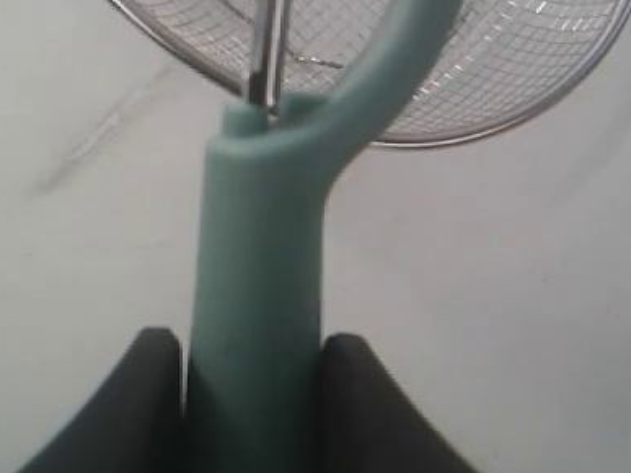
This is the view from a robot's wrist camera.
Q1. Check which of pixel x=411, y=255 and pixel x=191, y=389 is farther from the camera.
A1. pixel x=411, y=255

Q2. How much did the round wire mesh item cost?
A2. I can't tell its price from the photo.

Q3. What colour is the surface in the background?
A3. It is a pale grey or off-white.

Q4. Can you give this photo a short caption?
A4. Gripped handle in front of wire mesh

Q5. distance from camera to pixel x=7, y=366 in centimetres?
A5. 33.3

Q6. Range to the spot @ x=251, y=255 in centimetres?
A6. 10.7

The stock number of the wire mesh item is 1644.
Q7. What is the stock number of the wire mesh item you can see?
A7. 1644

